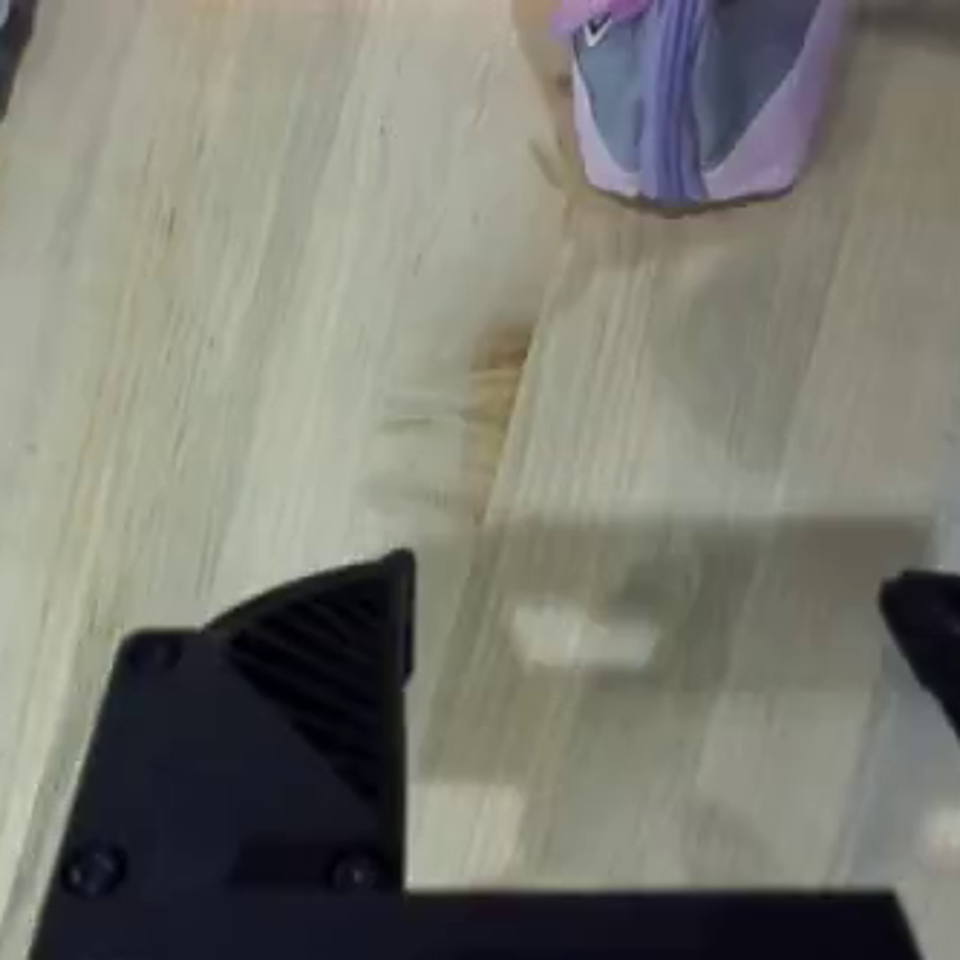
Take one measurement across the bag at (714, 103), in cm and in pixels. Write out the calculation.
Real span ≈ 7.8 cm
Edges: (575, 103), (823, 103)
Apparent span = 823 - 575 = 248 px
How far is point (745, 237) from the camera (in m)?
0.354
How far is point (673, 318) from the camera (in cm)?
35.7
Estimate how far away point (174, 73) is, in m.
0.404
